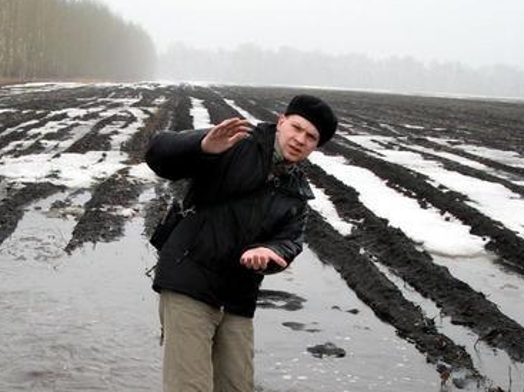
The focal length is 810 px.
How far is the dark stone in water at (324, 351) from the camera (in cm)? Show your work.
Opposite edges: (307, 350), (344, 350)
Real size ≈ 28.2 cm
Size in the image = 344 − 307 = 37 px
Depth = focal length × real size / size in the image = 810 × 28.2 / 37 = 617.4 cm
